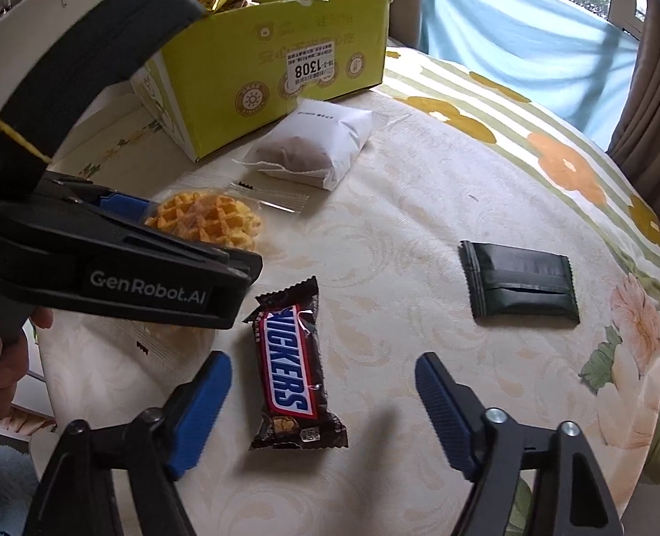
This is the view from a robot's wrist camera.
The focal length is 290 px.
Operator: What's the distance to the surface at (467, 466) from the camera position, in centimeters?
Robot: 5.9 centimeters
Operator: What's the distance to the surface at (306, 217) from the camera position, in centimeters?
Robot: 18.5 centimeters
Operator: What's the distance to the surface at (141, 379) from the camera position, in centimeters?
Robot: 12.3 centimeters
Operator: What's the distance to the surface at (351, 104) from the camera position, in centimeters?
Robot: 27.9 centimeters
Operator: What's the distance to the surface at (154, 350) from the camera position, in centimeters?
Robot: 13.1 centimeters
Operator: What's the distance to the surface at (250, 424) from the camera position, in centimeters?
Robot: 11.6 centimeters
